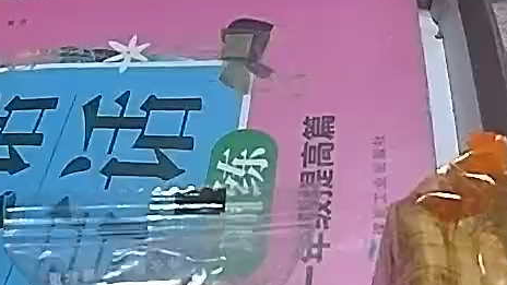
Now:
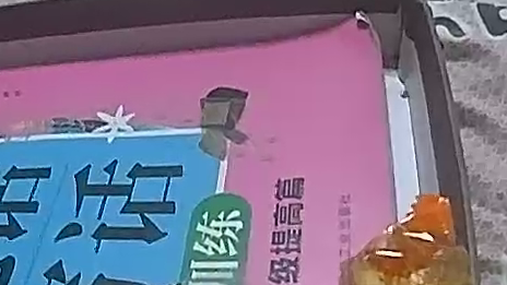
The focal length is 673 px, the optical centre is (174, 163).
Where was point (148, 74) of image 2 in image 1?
[163, 4]
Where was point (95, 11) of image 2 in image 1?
out of view
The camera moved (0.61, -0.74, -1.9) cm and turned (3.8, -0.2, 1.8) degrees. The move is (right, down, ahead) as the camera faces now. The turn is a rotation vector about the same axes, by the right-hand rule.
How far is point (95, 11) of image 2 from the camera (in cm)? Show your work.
Match in image 1: out of view, so can't triangulate
Depth by eye ≈ 28.5 cm
